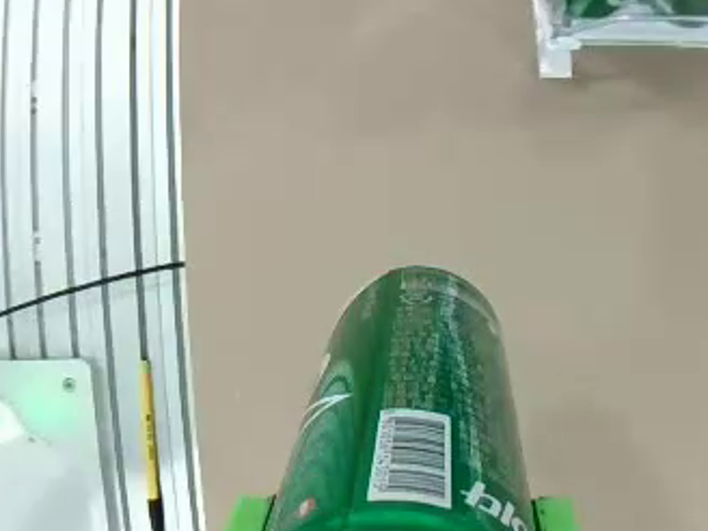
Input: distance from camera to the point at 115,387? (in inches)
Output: Around 22.8 inches
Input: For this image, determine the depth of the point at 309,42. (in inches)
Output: Around 16.4 inches
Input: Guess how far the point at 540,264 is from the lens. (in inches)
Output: Around 15.9 inches
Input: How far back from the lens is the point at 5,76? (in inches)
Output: Around 23.0 inches
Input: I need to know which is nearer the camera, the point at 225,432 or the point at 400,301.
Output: The point at 400,301
